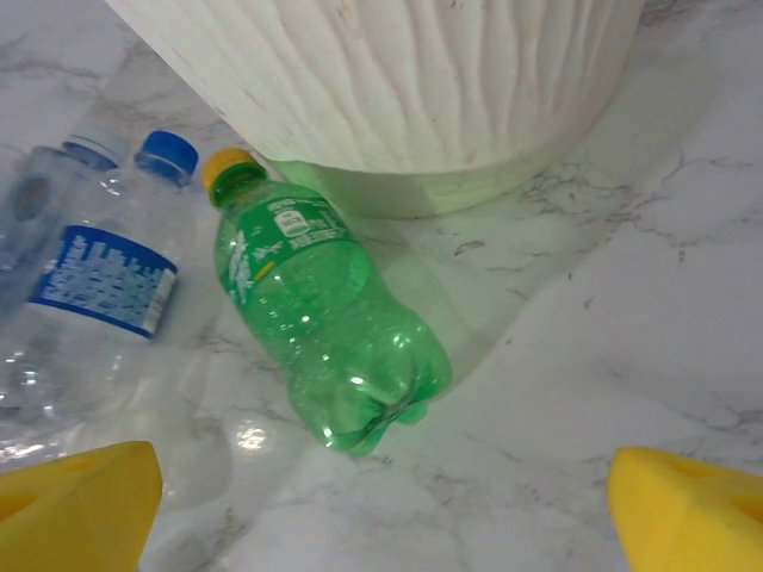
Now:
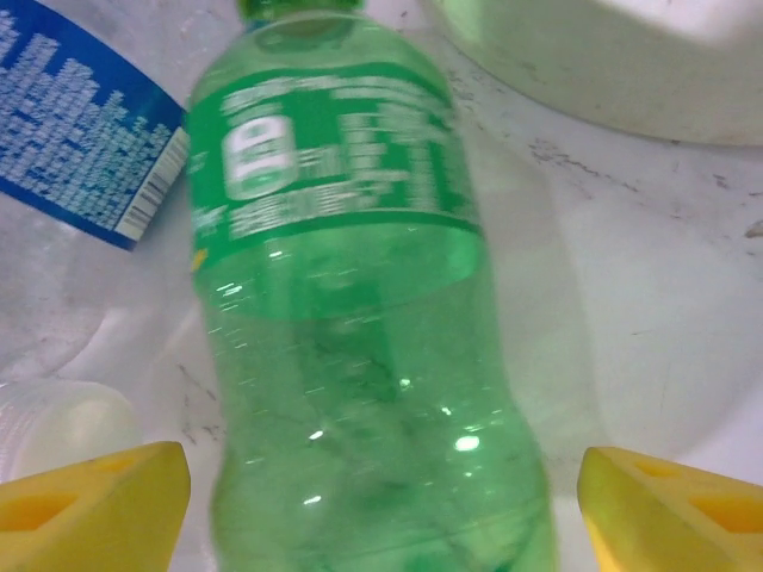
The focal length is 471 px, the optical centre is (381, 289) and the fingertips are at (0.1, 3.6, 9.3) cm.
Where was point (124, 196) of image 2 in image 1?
[143, 308]
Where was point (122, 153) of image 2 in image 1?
[140, 286]
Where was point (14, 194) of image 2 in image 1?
[94, 316]
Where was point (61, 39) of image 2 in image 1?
[105, 241]
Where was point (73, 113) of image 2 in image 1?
[115, 273]
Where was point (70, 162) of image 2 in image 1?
[117, 296]
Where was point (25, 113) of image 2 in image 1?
[94, 278]
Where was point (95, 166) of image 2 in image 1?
[128, 295]
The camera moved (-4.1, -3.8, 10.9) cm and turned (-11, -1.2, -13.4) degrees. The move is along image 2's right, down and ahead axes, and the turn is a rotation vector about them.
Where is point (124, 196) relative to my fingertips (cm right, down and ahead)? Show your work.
In image 1: (143, 308)
Lens distortion: small
With the camera's turn undone = (143, 308) rotated by (11, 1.2, 13.4) degrees = (163, 162)
Disparity in x = 163 − 124 = 39 px
Pixels from centre = 163 − 381 = -218 px
Depth = (focal length × move right − pixels from centre × move ahead) / disparity = (471 × (-4.1) − (-218) × 10.9) / 39 = (-1931.1 − (-2376.2)) / 39 = 445.1 / 39 = 11.4 cm
Right of the camera = (x − centre x) × depth / focal length = (124 − 381) × 11.4 / 471 = -6.2 cm
Down from the camera = (y − centre y) × depth / focal length = (196 − 289) × 11.4 / 471 = -2.3 cm
From the fingertips = (right, down, depth) − fingertips = (-6.2, -2.3, 11.4) − (0.1, 3.6, 9.3) = (-6.3, -5.9, 2.1) cm
Between the fingers? no
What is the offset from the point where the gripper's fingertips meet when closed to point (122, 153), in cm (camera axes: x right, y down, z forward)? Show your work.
In image 1: (140, 286)
Lens distortion: small
With the camera's turn undone = (140, 286) rotated by (11, 1.2, 13.4) degrees = (163, 139)
Disparity in x = 163 − 122 = 41 px
Pixels from centre = 163 − 381 = -218 px
Depth = (focal length × move right − pixels from centre × move ahead) / disparity = (471 × (-4.1) − (-218) × 10.9) / 41 = (-1931.1 − (-2376.2)) / 41 = 445.1 / 41 = 10.9 cm
Right of the camera = (x − centre x) × depth / focal length = (122 − 381) × 10.9 / 471 = -6.0 cm
Down from the camera = (y − centre y) × depth / focal length = (153 − 289) × 10.9 / 471 = -3.1 cm
From the fingertips = (right, down, depth) − fingertips = (-6.0, -3.1, 10.9) − (0.1, 3.6, 9.3) = (-6.1, -6.7, 1.6) cm
Between the fingers? no
